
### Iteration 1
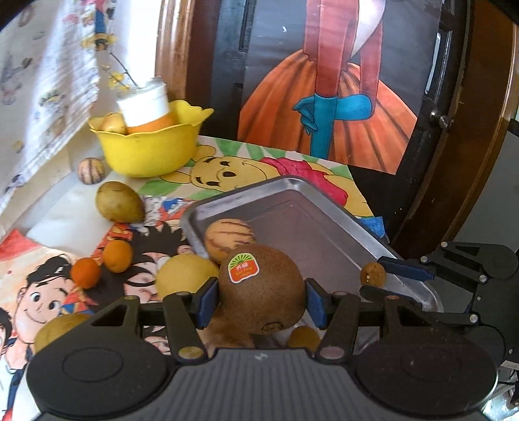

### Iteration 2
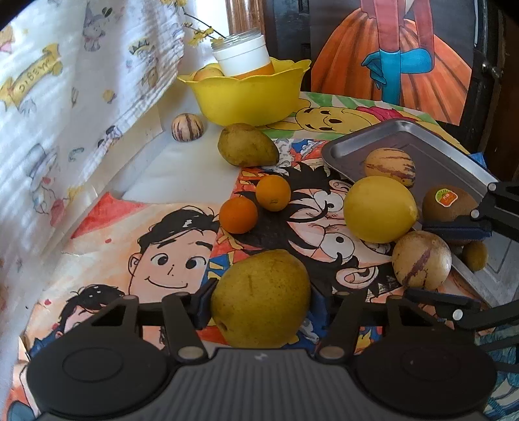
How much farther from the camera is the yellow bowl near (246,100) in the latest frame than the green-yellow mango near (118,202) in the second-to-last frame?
5.1 centimeters

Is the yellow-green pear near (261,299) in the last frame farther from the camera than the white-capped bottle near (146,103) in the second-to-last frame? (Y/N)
N

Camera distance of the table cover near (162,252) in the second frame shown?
Roughly 20.1 centimeters

